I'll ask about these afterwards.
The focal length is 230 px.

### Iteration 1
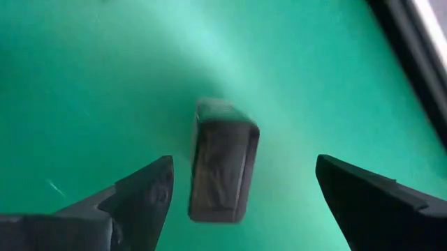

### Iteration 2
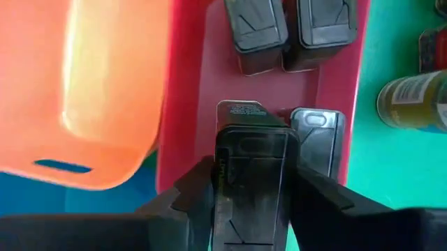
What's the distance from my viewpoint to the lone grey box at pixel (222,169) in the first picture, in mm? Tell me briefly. 114 mm from the camera.
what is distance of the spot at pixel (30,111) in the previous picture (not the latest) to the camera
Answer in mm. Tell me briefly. Estimated at 171 mm.
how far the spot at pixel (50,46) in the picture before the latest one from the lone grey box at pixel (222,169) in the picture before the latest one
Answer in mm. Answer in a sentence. I'd say 157 mm.
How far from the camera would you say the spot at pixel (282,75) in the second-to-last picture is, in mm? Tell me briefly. About 193 mm.
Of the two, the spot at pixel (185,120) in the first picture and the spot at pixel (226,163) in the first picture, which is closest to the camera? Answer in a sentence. The spot at pixel (226,163) in the first picture is closest.
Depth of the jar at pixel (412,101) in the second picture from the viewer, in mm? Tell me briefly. Roughly 158 mm.
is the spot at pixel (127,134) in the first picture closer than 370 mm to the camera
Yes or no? yes
